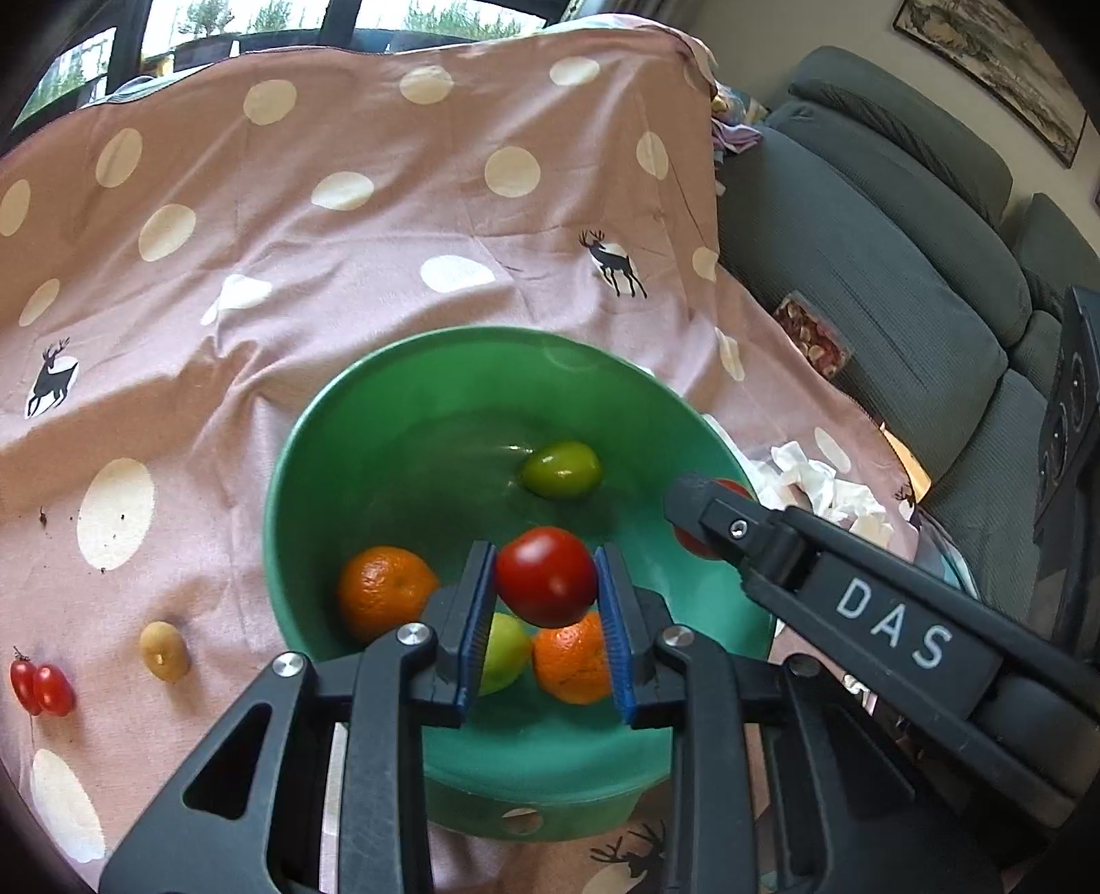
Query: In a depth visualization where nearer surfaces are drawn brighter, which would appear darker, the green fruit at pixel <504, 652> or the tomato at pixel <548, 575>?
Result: the green fruit
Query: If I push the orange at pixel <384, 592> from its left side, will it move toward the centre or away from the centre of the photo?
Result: toward the centre
